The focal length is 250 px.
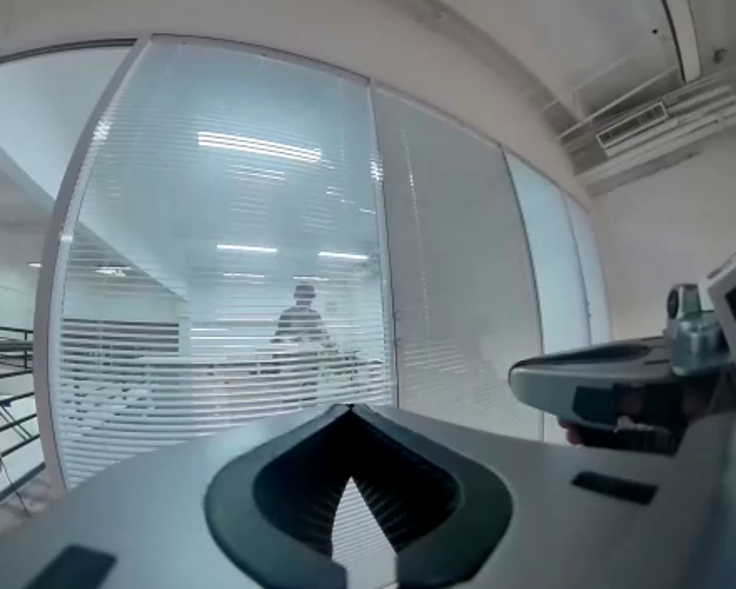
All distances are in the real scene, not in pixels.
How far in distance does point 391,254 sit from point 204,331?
62.1cm

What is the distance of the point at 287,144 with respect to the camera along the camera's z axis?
0.727 m

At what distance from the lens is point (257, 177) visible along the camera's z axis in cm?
66.6

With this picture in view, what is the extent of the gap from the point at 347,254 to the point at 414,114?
862 millimetres

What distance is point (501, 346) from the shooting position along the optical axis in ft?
3.609

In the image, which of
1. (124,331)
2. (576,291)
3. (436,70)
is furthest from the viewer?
(576,291)

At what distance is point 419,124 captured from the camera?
107.0 centimetres

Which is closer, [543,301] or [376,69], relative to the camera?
[376,69]

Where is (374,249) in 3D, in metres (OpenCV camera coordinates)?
(0.023, -0.150, 0.829)

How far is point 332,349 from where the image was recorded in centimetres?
71.2

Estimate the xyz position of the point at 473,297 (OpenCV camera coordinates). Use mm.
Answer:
(448, 15, 1041)

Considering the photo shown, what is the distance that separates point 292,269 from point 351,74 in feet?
3.184

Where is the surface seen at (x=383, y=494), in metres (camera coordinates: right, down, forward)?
(0.007, 0.078, 0.084)

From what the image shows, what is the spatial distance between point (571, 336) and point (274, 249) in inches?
78.48

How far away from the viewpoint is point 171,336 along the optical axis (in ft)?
1.660

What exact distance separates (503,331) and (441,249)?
51.1 cm

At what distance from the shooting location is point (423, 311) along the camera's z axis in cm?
89.4

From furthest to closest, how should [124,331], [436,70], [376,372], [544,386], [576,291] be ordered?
[576,291] → [436,70] → [376,372] → [124,331] → [544,386]

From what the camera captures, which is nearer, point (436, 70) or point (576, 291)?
point (436, 70)

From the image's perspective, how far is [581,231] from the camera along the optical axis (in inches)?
79.64

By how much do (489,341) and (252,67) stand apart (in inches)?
58.54

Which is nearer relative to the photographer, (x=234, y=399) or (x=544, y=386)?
(x=544, y=386)

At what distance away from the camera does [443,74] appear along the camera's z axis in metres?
1.297
